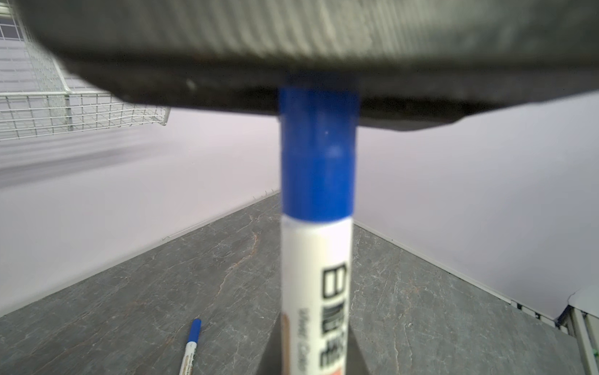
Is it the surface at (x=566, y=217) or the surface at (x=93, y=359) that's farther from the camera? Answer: The surface at (x=566, y=217)
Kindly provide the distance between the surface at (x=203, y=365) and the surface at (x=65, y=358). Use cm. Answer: 17.6 cm
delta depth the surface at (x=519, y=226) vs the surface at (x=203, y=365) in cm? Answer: 15.5 cm
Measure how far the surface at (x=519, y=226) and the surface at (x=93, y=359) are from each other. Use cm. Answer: 75.3 cm
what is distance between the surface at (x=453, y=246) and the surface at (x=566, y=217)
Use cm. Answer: 20.2 cm
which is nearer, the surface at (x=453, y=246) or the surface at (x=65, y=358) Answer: The surface at (x=65, y=358)
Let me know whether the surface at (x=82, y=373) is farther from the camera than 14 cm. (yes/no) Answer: Yes
